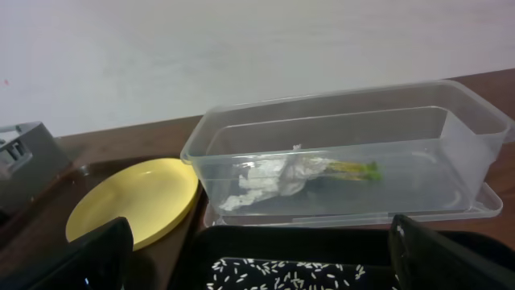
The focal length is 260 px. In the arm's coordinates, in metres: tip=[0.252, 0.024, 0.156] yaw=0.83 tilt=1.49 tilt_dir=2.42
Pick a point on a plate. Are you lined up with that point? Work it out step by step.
Plate: pixel (146, 194)
Where the gripper would land, going straight down: below the picture
Gap right in the picture ≈ -0.208 m
Gap up in the picture ≈ 0.246 m
Picture right, in the arm's axes = (cos(yaw), sin(yaw)) = (cos(0.83), sin(0.83)) = (0.675, 0.738)
Picture up, in the arm's axes = (-sin(yaw), cos(yaw)) = (-0.738, 0.675)
Move = gap right × picture right + gap up × picture up = -0.208 × (0.675, 0.738) + 0.246 × (-0.738, 0.675) = (-0.322, 0.013) m
Target = tip + move = (0.252, 0.024) + (-0.322, 0.013) = (-0.070, 0.037) m
Distance to move = √((-0.322)² + 0.013²) = 0.322 m
Lined up (within 0.02 m)? 0.322 ≥ 0.02, so no
